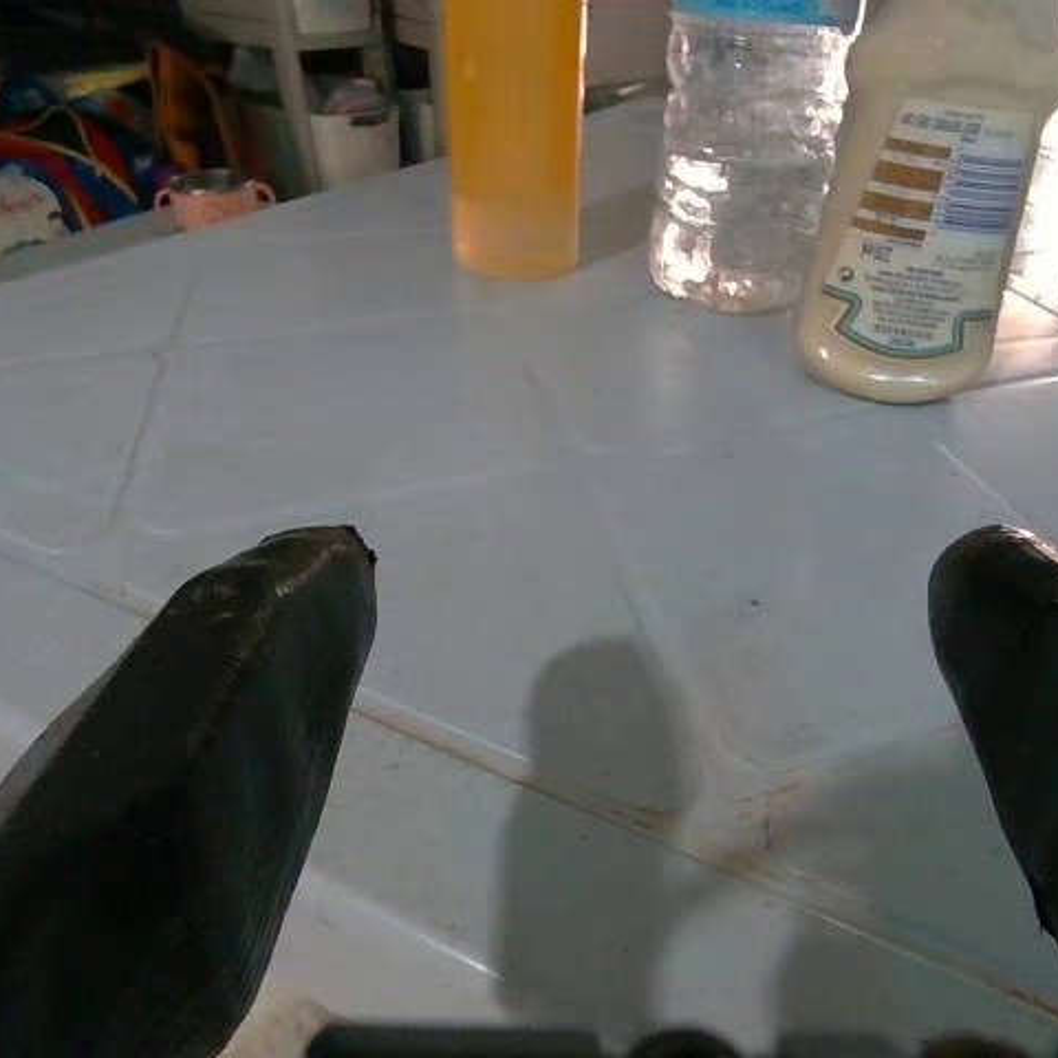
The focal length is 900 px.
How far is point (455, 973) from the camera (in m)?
0.12
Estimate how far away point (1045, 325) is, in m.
0.34
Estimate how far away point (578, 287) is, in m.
0.35
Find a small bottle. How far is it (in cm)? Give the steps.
Location: (957, 82)
Opposite edges: (837, 174), (1021, 210)
Span in pixels = √((1021 − 837)² + (210 − 174)²) = 187 px
Actual span ≈ 5.0 cm
Depth = focal length × actual span ÷ span in pixels = 900 × 5.0 ÷ 187 = 24.1 cm
